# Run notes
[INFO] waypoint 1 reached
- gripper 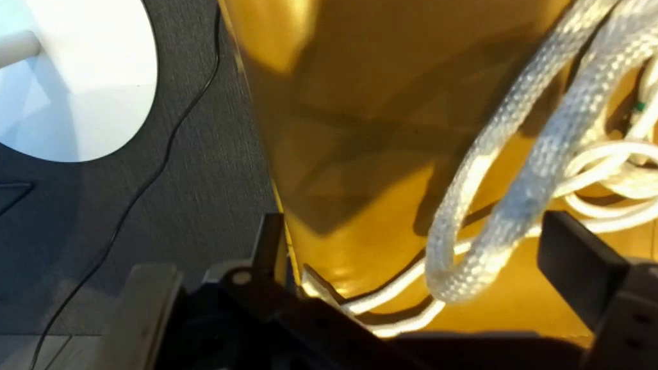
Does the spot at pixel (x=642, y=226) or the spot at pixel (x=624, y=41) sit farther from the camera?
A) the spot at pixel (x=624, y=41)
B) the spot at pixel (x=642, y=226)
B
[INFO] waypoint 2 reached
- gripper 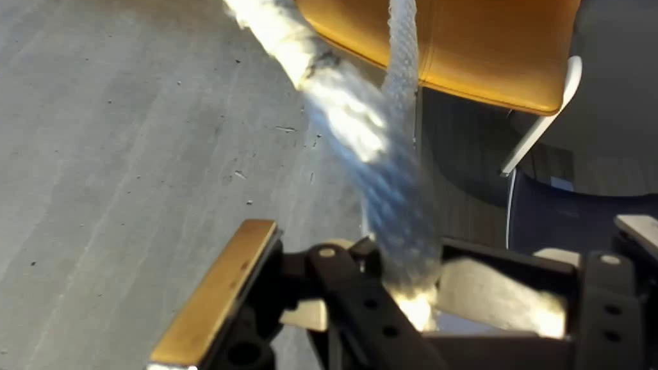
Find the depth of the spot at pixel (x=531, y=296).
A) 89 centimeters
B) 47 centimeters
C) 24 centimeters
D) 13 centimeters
D
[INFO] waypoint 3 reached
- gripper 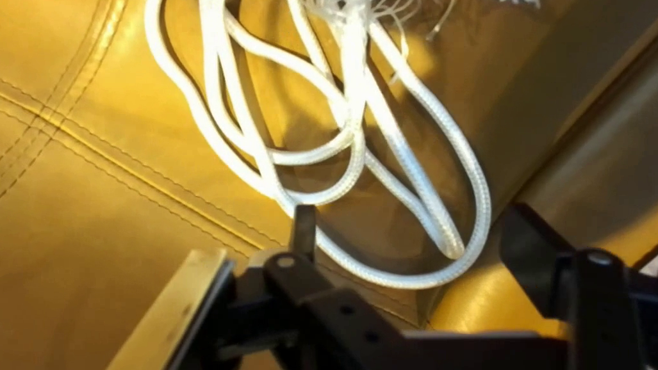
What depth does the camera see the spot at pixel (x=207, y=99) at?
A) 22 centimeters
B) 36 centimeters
A
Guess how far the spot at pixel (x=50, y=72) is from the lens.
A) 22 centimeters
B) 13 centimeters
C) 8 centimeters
A
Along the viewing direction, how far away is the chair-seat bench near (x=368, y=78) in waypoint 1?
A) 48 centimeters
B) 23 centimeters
B
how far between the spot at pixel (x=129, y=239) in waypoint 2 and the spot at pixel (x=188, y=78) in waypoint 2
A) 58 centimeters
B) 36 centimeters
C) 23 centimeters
C
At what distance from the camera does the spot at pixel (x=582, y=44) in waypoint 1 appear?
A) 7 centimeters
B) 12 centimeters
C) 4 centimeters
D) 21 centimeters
D
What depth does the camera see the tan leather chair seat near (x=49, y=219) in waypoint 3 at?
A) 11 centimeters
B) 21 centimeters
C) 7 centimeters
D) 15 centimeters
B
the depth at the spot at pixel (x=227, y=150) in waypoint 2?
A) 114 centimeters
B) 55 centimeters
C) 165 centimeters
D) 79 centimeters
B
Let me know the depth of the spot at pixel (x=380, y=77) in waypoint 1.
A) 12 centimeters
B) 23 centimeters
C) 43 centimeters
B
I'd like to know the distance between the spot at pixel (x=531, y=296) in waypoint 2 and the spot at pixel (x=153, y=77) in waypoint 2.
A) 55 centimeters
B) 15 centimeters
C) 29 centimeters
A
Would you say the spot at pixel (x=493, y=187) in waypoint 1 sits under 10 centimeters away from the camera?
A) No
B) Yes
A
